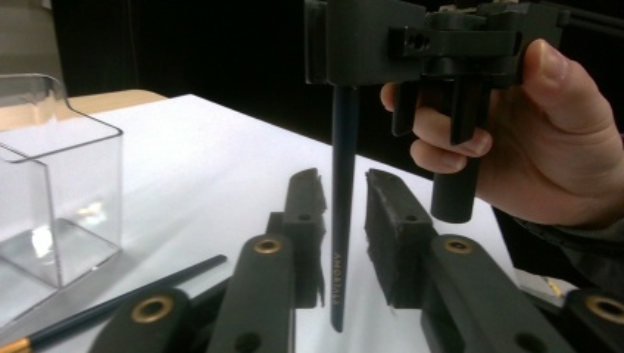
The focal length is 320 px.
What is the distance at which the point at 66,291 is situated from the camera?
0.18m

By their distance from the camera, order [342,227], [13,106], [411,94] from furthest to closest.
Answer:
[13,106]
[411,94]
[342,227]

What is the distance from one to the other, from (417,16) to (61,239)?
0.628 ft

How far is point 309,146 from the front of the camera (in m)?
0.47

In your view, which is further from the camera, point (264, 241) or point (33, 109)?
point (33, 109)

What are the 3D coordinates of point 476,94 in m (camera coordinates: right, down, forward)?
(0.068, -0.034, 0.132)

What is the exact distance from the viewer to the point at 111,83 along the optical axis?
122.5 centimetres

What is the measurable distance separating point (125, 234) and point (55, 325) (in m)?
0.08

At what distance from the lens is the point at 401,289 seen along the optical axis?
3.00 inches

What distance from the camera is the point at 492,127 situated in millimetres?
191

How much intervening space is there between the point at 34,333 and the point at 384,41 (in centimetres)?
19.8

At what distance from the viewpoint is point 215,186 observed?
1.024 ft

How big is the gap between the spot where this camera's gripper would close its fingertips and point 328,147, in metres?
0.37

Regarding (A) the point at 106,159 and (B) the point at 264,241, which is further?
(A) the point at 106,159

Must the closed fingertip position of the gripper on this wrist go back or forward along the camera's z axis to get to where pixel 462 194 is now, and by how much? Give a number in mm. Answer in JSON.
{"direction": "forward", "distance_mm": 68}

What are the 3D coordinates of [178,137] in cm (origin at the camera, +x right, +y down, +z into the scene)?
(-16.1, -4.7, 38.3)

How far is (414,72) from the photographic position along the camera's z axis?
10.6 cm

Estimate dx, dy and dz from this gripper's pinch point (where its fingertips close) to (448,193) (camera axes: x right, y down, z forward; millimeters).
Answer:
(68, 2, 69)

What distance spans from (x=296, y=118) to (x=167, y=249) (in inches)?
35.26

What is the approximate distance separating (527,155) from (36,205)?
0.25m

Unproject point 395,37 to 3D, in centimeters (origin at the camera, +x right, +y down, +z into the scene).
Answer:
(2.4, -4.1, 9.3)

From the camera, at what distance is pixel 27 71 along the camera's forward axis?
4.366 feet

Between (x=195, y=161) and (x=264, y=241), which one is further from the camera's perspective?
(x=195, y=161)

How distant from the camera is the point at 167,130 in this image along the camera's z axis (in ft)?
1.28

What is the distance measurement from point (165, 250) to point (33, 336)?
0.274 ft

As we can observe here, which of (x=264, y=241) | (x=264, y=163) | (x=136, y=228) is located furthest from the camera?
(x=264, y=163)

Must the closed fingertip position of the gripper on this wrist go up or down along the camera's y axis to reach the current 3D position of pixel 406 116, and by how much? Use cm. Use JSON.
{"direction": "up", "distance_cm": 3.7}
